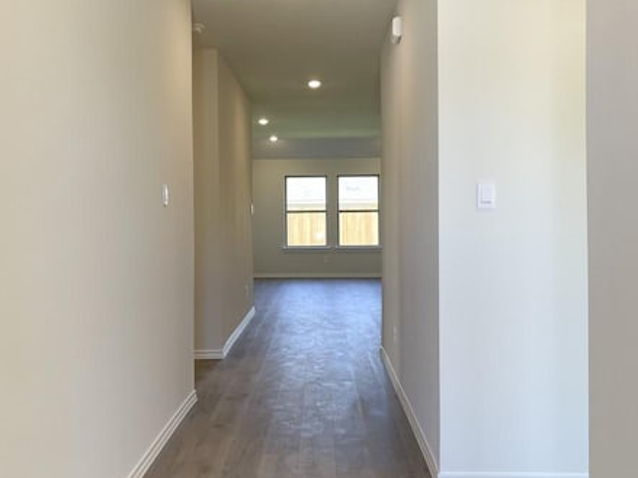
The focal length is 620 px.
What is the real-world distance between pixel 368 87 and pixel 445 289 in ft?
14.9

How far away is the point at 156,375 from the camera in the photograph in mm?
3122

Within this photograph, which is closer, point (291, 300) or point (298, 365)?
point (298, 365)

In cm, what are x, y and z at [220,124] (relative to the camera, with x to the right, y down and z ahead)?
(-86, -99, 532)

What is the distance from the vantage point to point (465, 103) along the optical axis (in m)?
2.67

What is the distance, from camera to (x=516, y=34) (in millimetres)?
2658

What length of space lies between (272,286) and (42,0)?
9174 mm

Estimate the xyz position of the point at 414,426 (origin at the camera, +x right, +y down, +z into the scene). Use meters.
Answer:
(0.53, 1.03, 3.43)

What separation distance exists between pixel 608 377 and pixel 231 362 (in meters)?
4.09

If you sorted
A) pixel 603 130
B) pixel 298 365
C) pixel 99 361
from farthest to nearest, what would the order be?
pixel 298 365, pixel 99 361, pixel 603 130

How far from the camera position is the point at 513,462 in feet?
8.90

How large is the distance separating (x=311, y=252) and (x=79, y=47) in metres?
10.3

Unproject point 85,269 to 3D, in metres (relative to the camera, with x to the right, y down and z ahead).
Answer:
(-0.82, 0.11, 2.15)

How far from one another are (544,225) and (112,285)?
1.82m

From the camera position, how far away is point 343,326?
22.9 ft

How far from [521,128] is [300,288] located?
26.7ft

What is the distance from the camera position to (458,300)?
8.82 feet

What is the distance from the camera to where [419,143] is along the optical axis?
3214 mm

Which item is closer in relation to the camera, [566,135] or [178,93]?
[566,135]

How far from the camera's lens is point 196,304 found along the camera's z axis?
522cm

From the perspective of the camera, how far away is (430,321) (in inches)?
114

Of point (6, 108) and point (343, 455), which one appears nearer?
point (6, 108)

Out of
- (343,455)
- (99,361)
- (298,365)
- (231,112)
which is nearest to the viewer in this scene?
(99,361)
